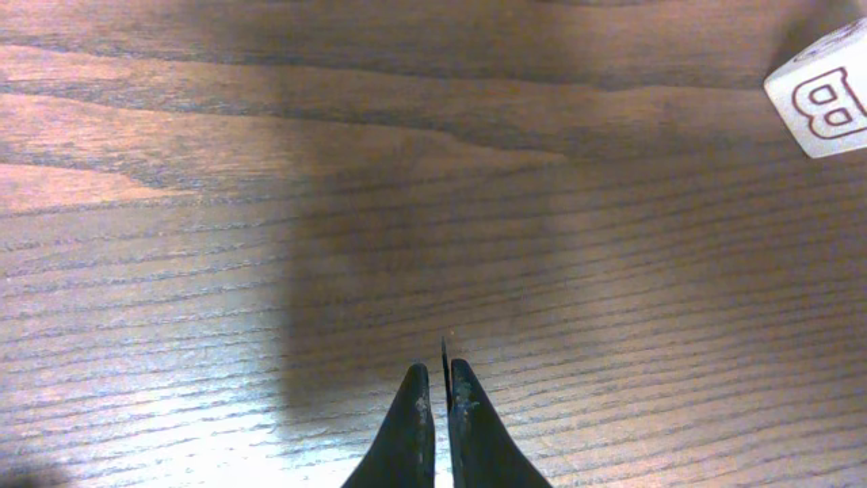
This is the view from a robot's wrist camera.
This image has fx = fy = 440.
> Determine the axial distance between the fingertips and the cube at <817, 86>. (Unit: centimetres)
6.0 cm
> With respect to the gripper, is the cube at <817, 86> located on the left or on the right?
right
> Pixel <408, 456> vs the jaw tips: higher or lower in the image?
lower
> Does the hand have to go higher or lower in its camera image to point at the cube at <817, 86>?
up
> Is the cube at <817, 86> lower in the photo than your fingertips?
no
